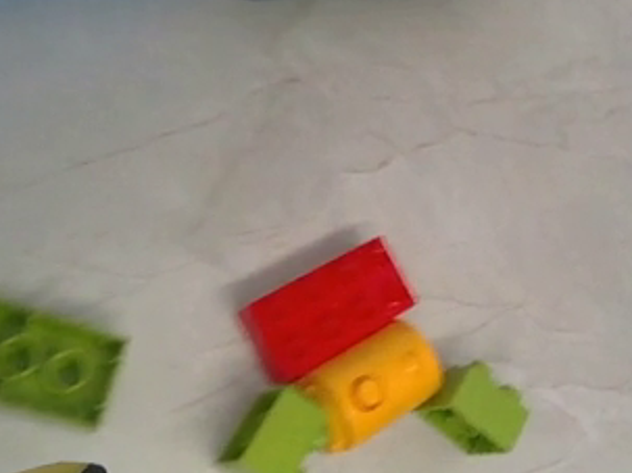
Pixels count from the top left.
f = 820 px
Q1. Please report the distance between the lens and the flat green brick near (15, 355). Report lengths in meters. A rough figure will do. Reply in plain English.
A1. It's roughly 0.27 m from the lens.

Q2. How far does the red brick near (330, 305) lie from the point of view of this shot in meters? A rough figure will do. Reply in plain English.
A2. The red brick near (330, 305) sits about 0.31 m away.

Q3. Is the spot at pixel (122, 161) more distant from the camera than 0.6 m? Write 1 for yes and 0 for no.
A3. 0

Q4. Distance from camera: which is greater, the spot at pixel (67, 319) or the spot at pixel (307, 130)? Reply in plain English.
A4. That would be the spot at pixel (307, 130).

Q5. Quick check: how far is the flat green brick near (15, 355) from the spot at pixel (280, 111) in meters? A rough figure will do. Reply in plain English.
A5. 0.15 m

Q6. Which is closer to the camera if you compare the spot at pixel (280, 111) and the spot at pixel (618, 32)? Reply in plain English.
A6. That's the spot at pixel (280, 111).

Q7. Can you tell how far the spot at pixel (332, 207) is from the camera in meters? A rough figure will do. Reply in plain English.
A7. Its depth is about 0.35 m.

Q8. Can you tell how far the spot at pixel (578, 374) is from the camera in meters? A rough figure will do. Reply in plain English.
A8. Approximately 0.37 m.

